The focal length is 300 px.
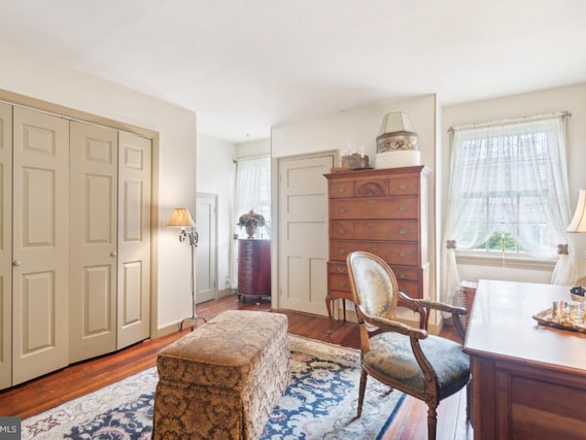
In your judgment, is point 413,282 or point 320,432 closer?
point 320,432

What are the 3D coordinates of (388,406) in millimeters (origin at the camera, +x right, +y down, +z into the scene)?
(647, 1269, 2085)

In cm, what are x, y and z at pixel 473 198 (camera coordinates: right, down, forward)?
(207, -25, 357)

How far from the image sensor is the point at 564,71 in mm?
2870

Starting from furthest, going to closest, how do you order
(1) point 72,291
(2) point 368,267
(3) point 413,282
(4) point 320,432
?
1. (3) point 413,282
2. (1) point 72,291
3. (2) point 368,267
4. (4) point 320,432

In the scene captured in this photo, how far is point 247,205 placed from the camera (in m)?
5.14

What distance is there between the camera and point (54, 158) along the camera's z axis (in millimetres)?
2424

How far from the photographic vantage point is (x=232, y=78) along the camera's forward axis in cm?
289

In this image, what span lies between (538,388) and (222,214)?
15.0 ft

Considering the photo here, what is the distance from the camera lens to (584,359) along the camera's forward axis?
3.31 feet

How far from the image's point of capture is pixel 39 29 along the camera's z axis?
6.70 feet

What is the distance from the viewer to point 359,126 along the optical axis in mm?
3752

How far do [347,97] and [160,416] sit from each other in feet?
10.9

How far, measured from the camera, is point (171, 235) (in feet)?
11.2

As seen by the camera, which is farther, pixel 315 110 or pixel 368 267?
pixel 315 110

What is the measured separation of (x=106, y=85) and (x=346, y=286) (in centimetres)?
316

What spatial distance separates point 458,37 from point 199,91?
2.37 m

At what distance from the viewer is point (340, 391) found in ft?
7.41

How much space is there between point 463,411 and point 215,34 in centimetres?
315

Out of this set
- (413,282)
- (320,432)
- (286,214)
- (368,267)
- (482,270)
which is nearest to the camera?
(320,432)

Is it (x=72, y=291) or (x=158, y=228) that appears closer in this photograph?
(x=72, y=291)

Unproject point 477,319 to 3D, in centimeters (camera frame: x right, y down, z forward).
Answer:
(83, 45, 140)

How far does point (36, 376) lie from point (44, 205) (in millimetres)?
1376
